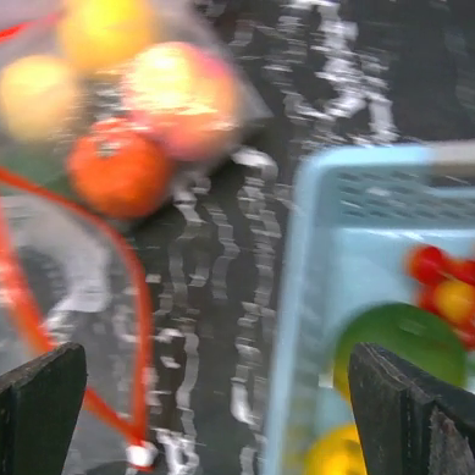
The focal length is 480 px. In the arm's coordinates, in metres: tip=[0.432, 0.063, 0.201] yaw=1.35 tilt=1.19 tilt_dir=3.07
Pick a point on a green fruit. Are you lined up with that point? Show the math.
Green fruit: pixel (402, 329)
Where the gripper would land if it went straight down: (294, 385)
Error right in the image ~ 0.056 m
Error up in the image ~ 0.030 m
Image right, in the arm's axes = (cos(yaw), sin(yaw)) = (cos(1.35), sin(1.35)) = (0.219, 0.976)
Image up, in the arm's axes = (-sin(yaw), cos(yaw)) = (-0.976, 0.219)
Move = error right * image right + error up * image up = 0.056 * (0.219, 0.976) + 0.030 * (-0.976, 0.219) = (-0.017, 0.061) m
Goal = tip + move = (0.432, 0.063) + (-0.017, 0.061) = (0.415, 0.124) m
Length of the move = sqrt((-0.017)**2 + 0.061**2) = 0.063 m
Lined up (within 0.02 m)? 0.063 >= 0.02, so no
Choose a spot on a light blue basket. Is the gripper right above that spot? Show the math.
Light blue basket: pixel (369, 202)
Where the gripper would land if it went straight down: (294, 385)
Error right in the image ~ 0.044 m
Error up in the image ~ 0.114 m
Image right, in the arm's axes = (cos(yaw), sin(yaw)) = (cos(1.35), sin(1.35)) = (0.219, 0.976)
Image up, in the arm's axes = (-sin(yaw), cos(yaw)) = (-0.976, 0.219)
Move = error right * image right + error up * image up = 0.044 * (0.219, 0.976) + 0.114 * (-0.976, 0.219) = (-0.102, 0.068) m
Goal = tip + move = (0.432, 0.063) + (-0.102, 0.068) = (0.330, 0.131) m
Length of the move = sqrt((-0.102)**2 + 0.068**2) = 0.123 m
Lined up (within 0.02 m)? 0.123 >= 0.02, so no
